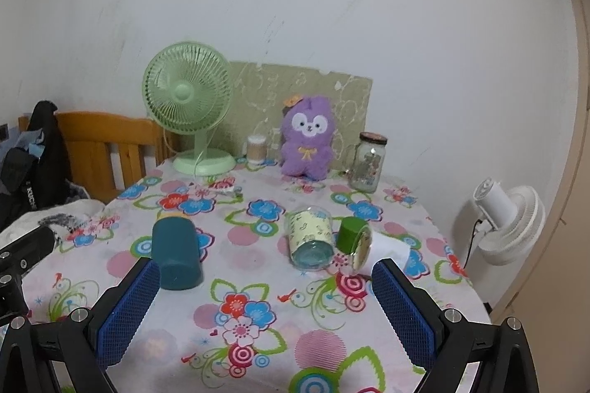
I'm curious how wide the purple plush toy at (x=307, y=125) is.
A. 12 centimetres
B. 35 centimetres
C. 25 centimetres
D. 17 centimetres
A
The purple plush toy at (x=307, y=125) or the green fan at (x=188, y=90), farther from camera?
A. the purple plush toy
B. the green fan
A
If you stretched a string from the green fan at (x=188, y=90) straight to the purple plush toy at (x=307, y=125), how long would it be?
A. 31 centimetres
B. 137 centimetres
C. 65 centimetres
A
